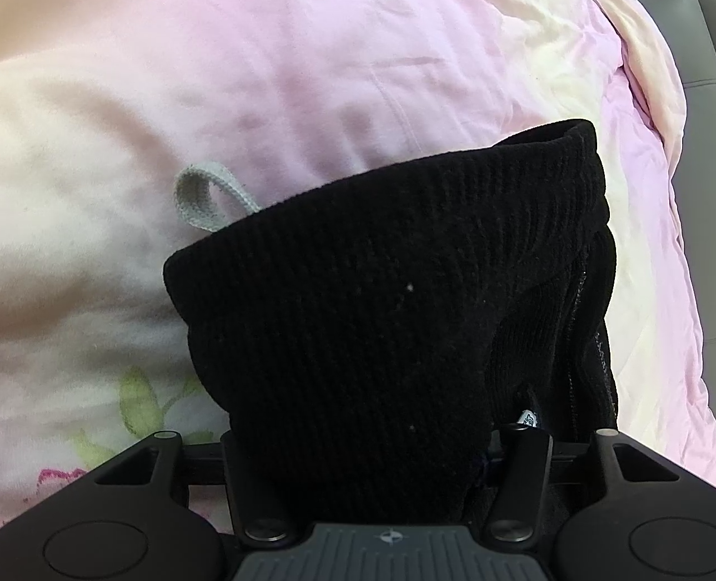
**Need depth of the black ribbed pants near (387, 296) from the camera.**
7.0 centimeters

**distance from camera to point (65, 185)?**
8.5 centimeters

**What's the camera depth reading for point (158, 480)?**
7.3 centimeters

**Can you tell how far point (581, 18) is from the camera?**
35.4 centimeters

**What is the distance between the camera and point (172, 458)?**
8.2 centimeters

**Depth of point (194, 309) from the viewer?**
7.7 centimeters

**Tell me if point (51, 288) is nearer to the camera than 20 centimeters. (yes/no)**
yes

